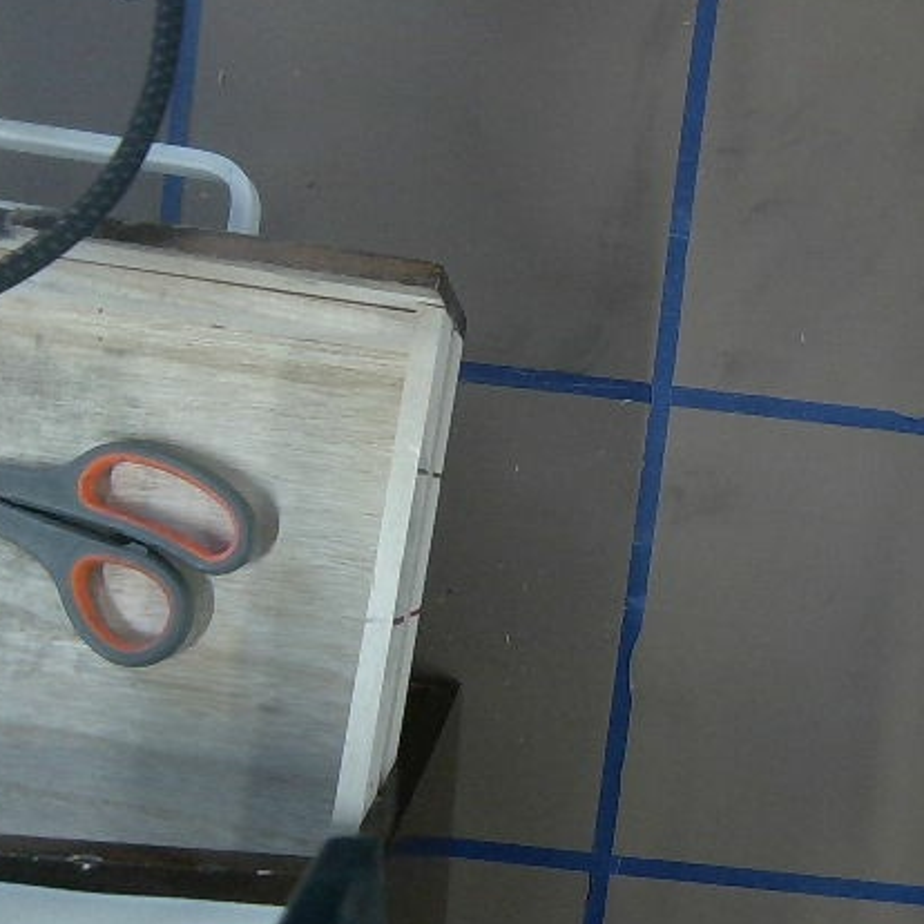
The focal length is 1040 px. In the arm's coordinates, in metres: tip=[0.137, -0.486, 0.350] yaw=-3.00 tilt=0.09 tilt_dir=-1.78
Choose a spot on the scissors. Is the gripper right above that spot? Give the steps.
Scissors: pixel (97, 539)
Spot straight below the gripper: (622, 579)
Offset right in the image: about -0.197 m
Offset up in the image: about 0.034 m
Image right, in the arm's axes = (cos(yaw), sin(yaw)) = (cos(-3.00), sin(-3.00)) = (-0.990, -0.141)
Image up, in the arm's axes = (-sin(yaw), cos(yaw)) = (0.141, -0.990)
Move = offset right * image right + offset up * image up = -0.197 * (-0.990, -0.141) + 0.034 * (0.141, -0.990) = (0.200, -0.006) m
Target = tip + move = (0.137, -0.486) + (0.200, -0.006) = (0.337, -0.492) m
Length of the move = sqrt(0.200^2 + (-0.006)^2) = 0.200 m
Lined up (within 0.02 m)? 0.200 >= 0.02, so no
